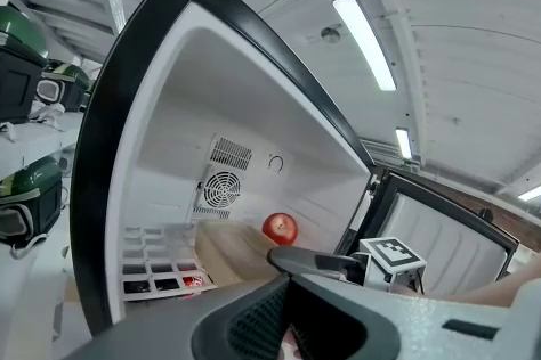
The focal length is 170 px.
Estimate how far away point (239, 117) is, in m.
0.272
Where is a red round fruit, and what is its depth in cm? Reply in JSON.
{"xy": [281, 228], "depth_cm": 35.0}
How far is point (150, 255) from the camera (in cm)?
19.0
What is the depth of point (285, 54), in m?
0.107
